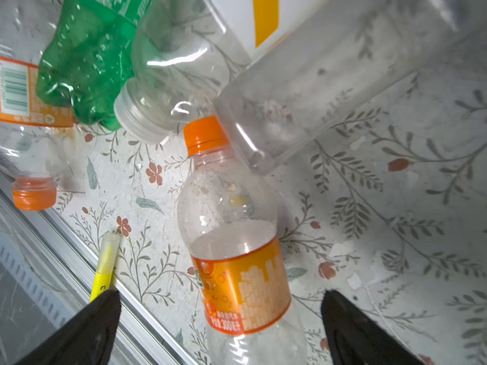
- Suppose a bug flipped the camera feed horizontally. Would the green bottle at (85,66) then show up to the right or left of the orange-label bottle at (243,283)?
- Right
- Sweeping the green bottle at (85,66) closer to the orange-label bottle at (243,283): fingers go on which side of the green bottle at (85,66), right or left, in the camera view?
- Left
